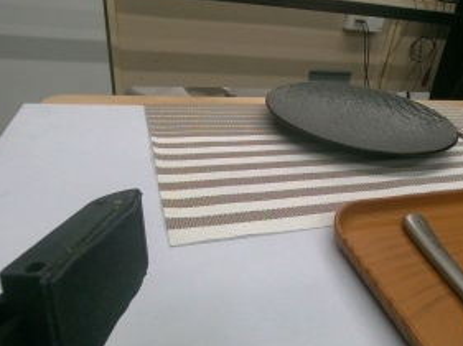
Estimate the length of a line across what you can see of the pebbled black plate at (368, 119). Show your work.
Real size ~ 20.2 cm
Edge pixels: (266, 97), (456, 139)
Apparent size = sqrt((456 - 266)**2 + (139 - 97)**2) = 195 px
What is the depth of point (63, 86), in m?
1.238
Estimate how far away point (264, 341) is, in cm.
16.1
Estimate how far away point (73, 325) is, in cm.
6.1
